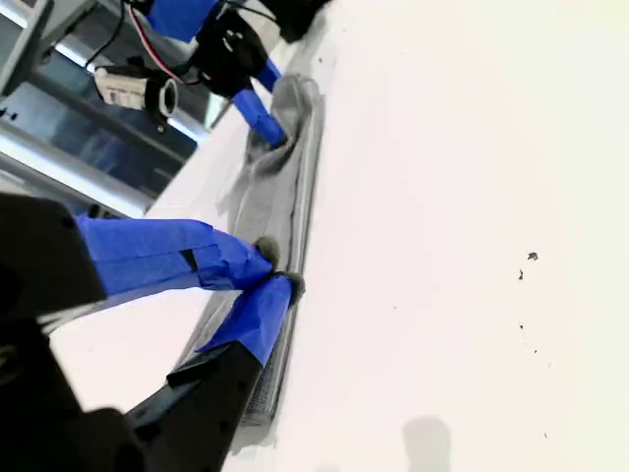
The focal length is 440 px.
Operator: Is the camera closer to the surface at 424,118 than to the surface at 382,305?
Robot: Nope.
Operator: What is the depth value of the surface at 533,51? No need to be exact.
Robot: About 24 cm from the camera.
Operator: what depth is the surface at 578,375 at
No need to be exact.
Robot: It's roughly 15 cm from the lens.
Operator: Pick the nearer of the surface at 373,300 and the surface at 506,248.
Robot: The surface at 506,248, it seems.
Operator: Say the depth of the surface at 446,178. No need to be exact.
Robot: I'd say 23 cm.
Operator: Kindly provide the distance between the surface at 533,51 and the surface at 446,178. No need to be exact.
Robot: Estimated: 8 cm.
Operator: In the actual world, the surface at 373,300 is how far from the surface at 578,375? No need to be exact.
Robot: Roughly 10 cm.
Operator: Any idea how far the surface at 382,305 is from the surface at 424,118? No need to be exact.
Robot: Around 12 cm, point to point.
